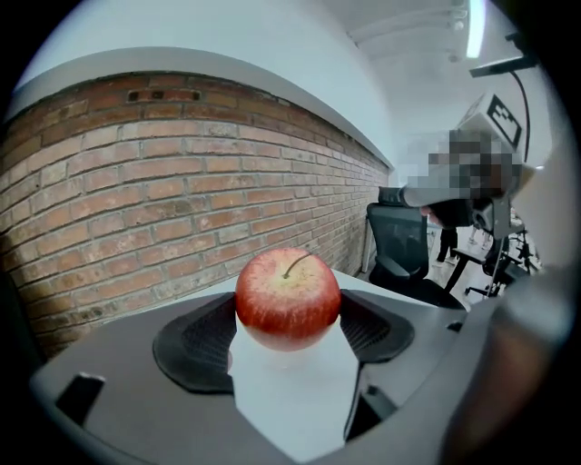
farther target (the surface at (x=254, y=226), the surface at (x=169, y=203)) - The surface at (x=254, y=226).
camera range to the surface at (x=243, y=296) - 2.8 in.
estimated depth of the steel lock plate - Can't see any steel lock plate.
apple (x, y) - (x=288, y=299)
